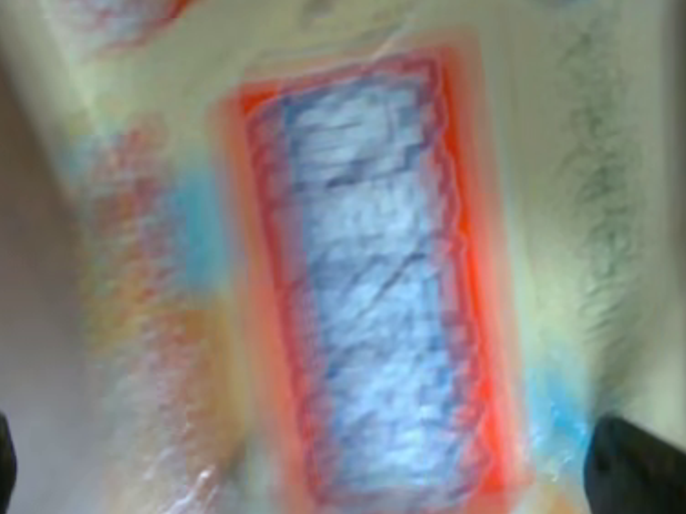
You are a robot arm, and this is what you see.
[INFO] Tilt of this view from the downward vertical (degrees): 18
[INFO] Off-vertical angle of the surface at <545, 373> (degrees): 90
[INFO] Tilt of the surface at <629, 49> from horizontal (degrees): 0
